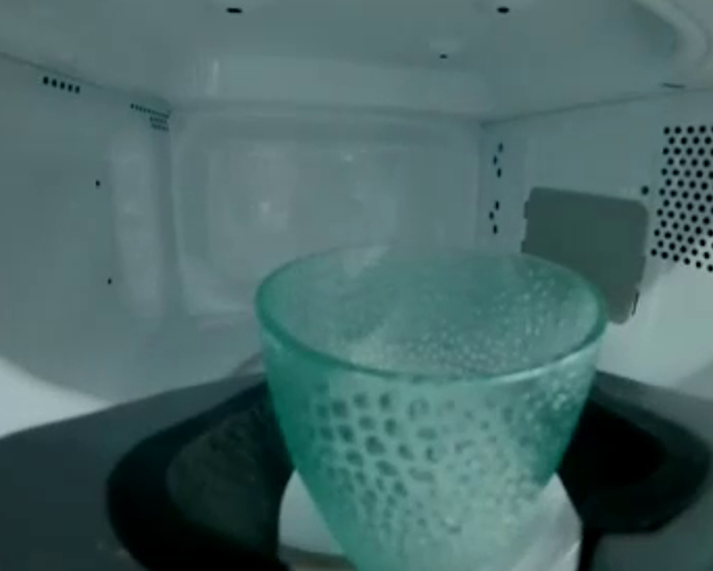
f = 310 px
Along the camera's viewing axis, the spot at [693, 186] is 83 mm out.
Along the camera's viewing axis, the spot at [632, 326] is 124 mm out.
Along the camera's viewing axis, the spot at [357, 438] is 59 mm out.
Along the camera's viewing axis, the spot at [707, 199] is 77 mm out.
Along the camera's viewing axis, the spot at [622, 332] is 131 mm out.
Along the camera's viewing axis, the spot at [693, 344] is 91 mm out.
